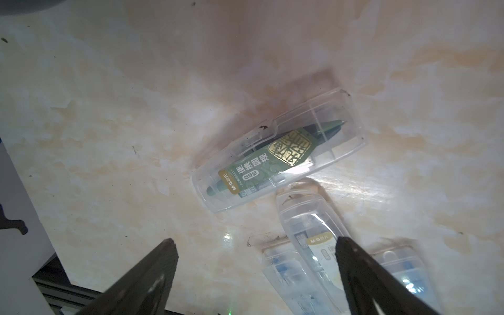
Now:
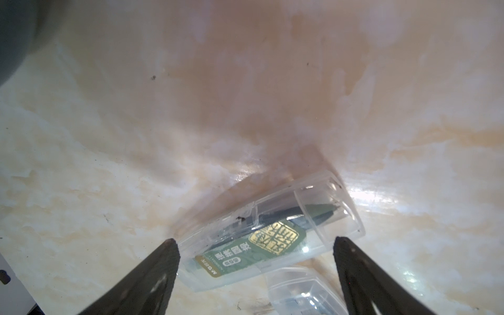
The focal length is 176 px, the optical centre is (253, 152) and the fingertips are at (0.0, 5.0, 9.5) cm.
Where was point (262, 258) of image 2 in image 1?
[277, 170]
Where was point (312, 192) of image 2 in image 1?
[325, 109]
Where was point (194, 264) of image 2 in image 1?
[216, 181]
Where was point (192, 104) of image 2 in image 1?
[224, 31]
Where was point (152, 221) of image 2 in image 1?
[177, 152]
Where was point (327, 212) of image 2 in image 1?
[336, 126]
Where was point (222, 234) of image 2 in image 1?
[245, 146]
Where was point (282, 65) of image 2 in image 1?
out of view
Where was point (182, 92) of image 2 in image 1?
[217, 18]
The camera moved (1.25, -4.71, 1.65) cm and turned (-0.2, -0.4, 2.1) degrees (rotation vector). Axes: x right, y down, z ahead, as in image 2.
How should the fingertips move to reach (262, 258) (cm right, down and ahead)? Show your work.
In image 1: (277, 170)
Lens distortion: small
Without the rotation = (277, 170) rotated by (0.2, 0.4, -2.1) degrees = (279, 168)
Parallax in y = 168 - 258 = -90 px
Pixels from centre = 168 - 152 = 16 px
Depth = (focal length * move down - pixels from centre * move ahead) / parallax = (176 * (-4.71) - 16 * 1.65) / (-90) = (-828.96 - 26.4) / (-90) = -855.36 / (-90) = 9.5 cm
Right of the camera: about 0.5 cm
Down from the camera: about 5.4 cm
Offset = (right, down, depth) - fingertips = (0.5, 5.4, 9.5) - (0.0, 5.0, 9.5) = (0.5, 0.4, 0.0) cm
Between the fingers? yes
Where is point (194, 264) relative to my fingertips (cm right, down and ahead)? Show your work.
In image 1: (216, 181)
Lens distortion: small
Without the rotation = (216, 181) rotated by (0.2, 0.4, -2.1) degrees = (218, 182)
Parallax in y = 182 - 264 = -82 px
Pixels from centre = 182 - 152 = 30 px
Depth = (focal length * move down - pixels from centre * move ahead) / parallax = (176 * (-4.71) - 30 * 1.65) / (-82) = (-828.96 - 49.5) / (-82) = -878.46 / (-82) = 10.7 cm
Right of the camera: about -3.6 cm
Down from the camera: about 6.4 cm
Offset = (right, down, depth) - fingertips = (-3.6, 6.4, 10.7) - (0.0, 5.0, 9.5) = (-3.6, 1.4, 1.2) cm
Between the fingers? maybe
